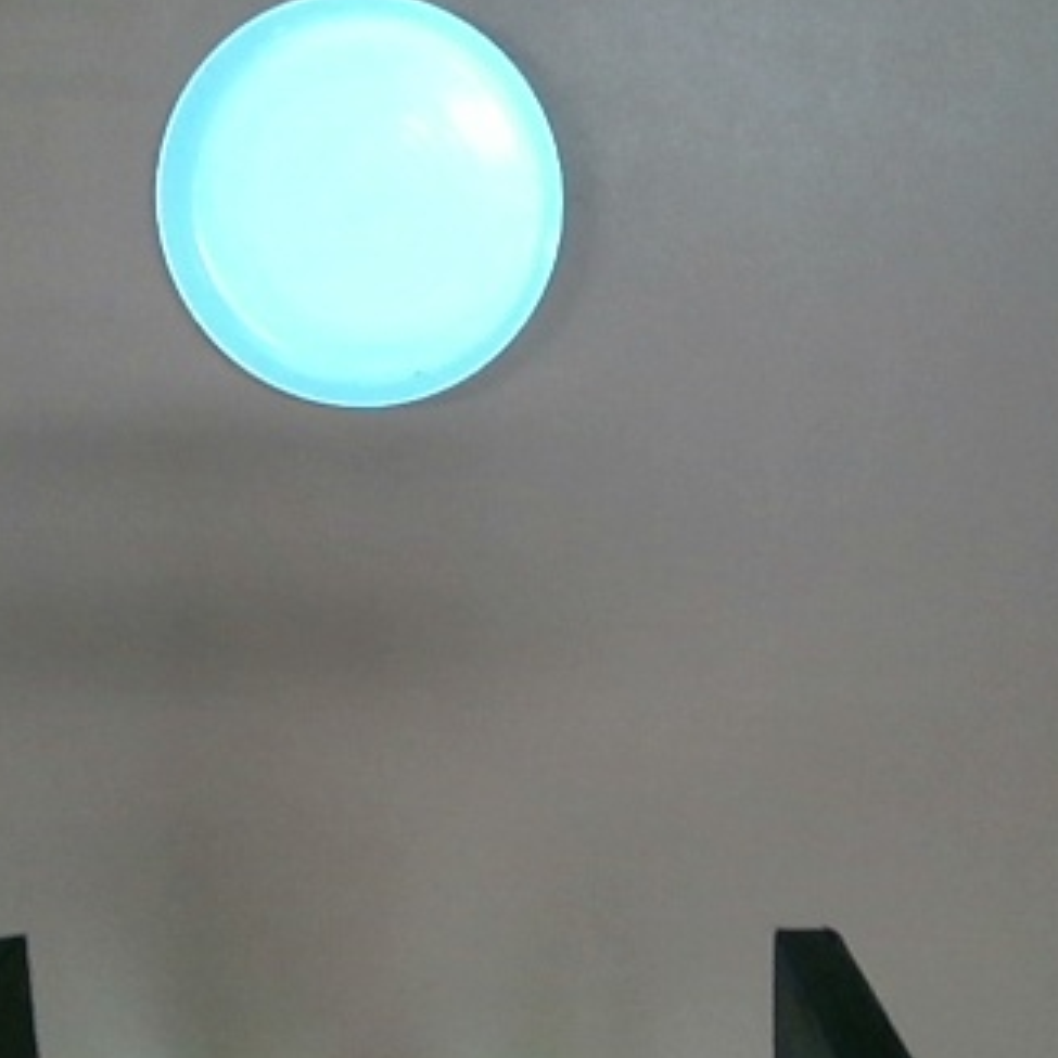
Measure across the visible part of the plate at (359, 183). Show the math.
True size: about 18.3 cm
Edges: (157, 198), (561, 198)
Size in pixels = 561 - 157 = 404 px
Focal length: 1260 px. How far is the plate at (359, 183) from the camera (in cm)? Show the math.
Distance from the camera = focal length * true size / size in pixels = 1260 * 18.3 / 404 = 57.1 cm
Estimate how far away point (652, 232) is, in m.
0.585
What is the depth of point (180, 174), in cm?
56.8
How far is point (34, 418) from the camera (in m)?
0.609
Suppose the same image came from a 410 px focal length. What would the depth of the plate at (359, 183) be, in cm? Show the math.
Distance from the camera = focal length * true size / size in pixels = 410 * 18.3 / 404 = 18.6 cm
